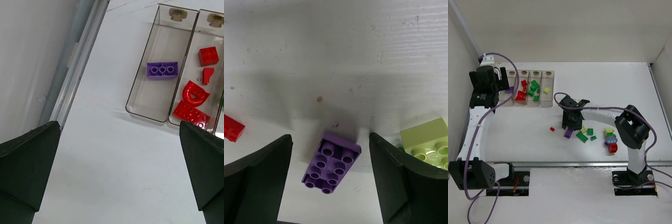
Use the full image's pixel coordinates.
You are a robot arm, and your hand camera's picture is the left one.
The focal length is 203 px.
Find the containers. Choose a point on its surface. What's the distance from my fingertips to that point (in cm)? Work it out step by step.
Where the fingertips would meet: pixel (117, 125), depth ≈ 14.9 cm
Containers: pixel (137, 111), depth ≈ 41.9 cm
Ahead = object depth - fingertip depth = 41.9 - 14.9 = 27.0 cm
Right of the fingertips ≈ 3.0 cm
Down from the fingertips ≈ 0.2 cm
Total distance = √(ahead² + right² + down²) = √(27.0² + 3.0² + 0.2²) = 27.2 cm
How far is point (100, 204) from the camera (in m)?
0.387
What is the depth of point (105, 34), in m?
0.474
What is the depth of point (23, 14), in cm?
37.2
